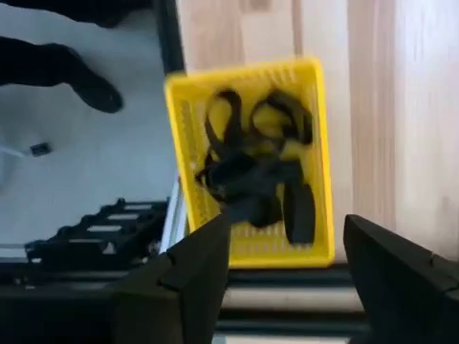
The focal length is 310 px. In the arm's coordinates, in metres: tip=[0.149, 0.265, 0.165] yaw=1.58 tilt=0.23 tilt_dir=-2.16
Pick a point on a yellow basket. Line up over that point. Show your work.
Yellow basket: pixel (261, 249)
Where the gripper would land: (307, 151)
Error right in the image: about -0.035 m
Error up in the image: about -0.081 m
Image right, in the arm's axes = (cos(yaw), sin(yaw)) = (cos(1.58), sin(1.58)) = (-0.009, 1.000)
Image up, in the arm's axes = (-sin(yaw), cos(yaw)) = (-1.000, -0.009)
Move = error right * image right + error up * image up = -0.035 * (-0.009, 1.000) + (-0.081) * (-1.000, -0.009) = (0.081, -0.034) m
Goal = tip + move = (0.149, 0.265) + (0.081, -0.034) = (0.230, 0.231) m
Distance to move = sqrt(0.081^2 + (-0.034)^2) = 0.088 m
Already lined up (within 0.02 m)? 0.088 >= 0.02, so no
